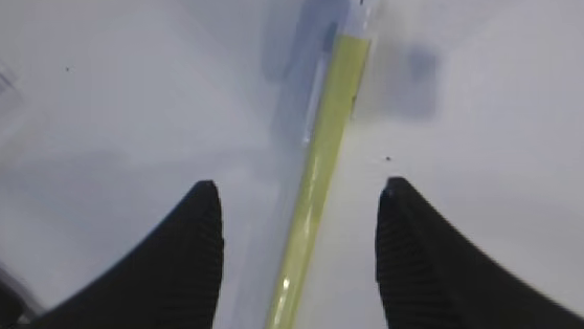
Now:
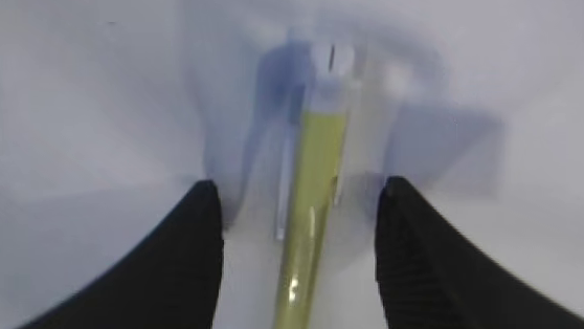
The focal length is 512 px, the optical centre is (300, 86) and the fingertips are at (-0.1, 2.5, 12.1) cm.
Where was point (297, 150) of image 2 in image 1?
[328, 68]
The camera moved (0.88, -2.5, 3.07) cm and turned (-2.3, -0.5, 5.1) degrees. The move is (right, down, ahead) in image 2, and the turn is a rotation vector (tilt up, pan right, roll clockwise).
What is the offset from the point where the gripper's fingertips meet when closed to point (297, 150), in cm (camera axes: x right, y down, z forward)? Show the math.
Match in image 1: (328, 68)
Lens distortion: small
With the camera's turn undone = (328, 68) rotated by (2.3, 0.5, -5.1) degrees = (330, 45)
Parallax in y = 45 - 150 = -105 px
Pixels from centre = 45 - 86 = -41 px
Depth = (focal length × move down - pixels from centre × move ahead) / parallax = (512 × (-2.5) - (-41) × 3.07) / (-105) = (-1280 - (-125.87)) / (-105) = -1154.13 / (-105) = 11.0 cm
Right of the camera = (x - centre x) × depth / focal length = (297 - 300) × 11.0 / 512 = -0.1 cm
Down from the camera = (y - centre y) × depth / focal length = (150 - 86) × 11.0 / 512 = 1.4 cm
From the fingertips = (right, down, depth) - fingertips = (-0.1, 1.4, 11.0) - (-0.1, 2.5, 12.1) = (0.0, -1.1, -1.1) cm
Would the fingertips close on that exact spot? maybe
